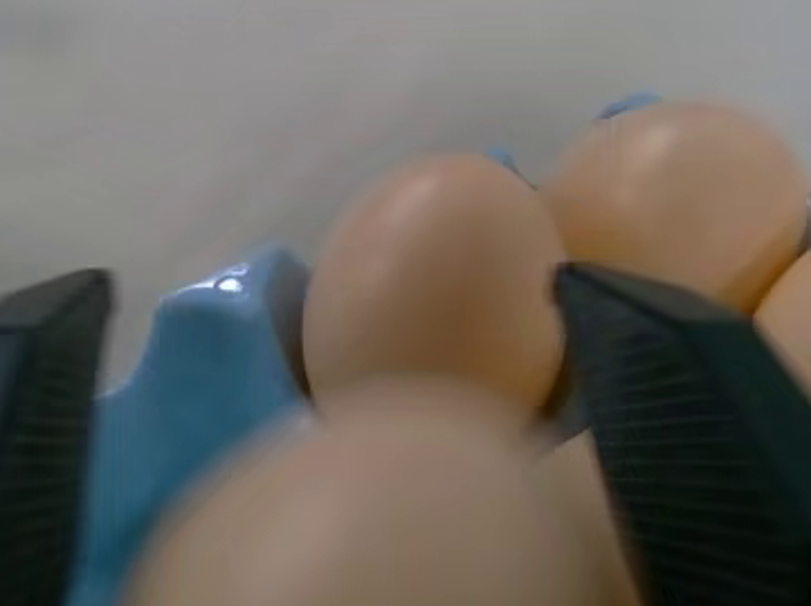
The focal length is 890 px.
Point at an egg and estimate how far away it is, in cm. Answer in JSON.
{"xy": [686, 194], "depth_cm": 13.9}
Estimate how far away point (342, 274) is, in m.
0.126
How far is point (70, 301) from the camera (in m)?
0.088
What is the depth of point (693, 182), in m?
0.139
